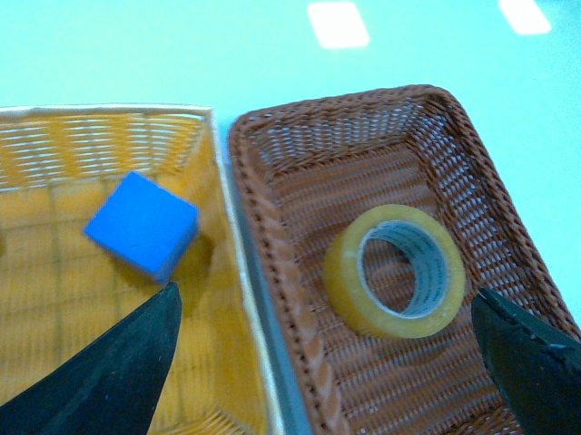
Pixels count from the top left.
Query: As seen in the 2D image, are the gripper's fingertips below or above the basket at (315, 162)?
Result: below
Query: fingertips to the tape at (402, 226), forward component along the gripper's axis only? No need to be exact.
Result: 19 cm
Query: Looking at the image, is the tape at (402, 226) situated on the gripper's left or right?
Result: right
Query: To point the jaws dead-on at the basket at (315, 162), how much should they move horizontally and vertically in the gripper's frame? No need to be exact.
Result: 2 cm right and 6 cm down
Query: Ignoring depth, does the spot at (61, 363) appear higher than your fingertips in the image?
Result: no
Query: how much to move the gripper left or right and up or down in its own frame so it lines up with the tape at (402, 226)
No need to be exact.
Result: 9 cm right and 9 cm down
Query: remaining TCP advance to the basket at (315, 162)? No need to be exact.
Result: 27 cm
